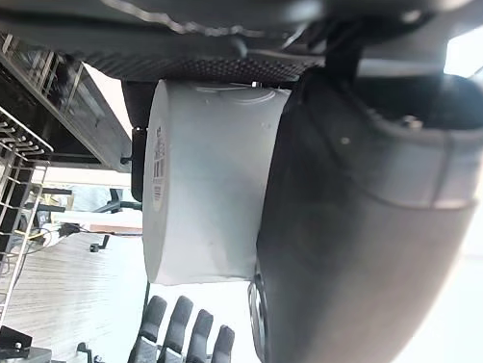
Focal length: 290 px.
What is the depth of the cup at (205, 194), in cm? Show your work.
True span ≈ 6.1 cm
Endpoints: (193, 283), (222, 85)
Apparent span = √((222 − 193)² + (283 − 85)²) = 200 px
Distance from the camera = focal length × true span / apparent span = 290 × 6.1 / 200 = 8.8 cm
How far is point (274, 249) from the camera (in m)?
0.07
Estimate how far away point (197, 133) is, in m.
0.09
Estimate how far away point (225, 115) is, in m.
0.09
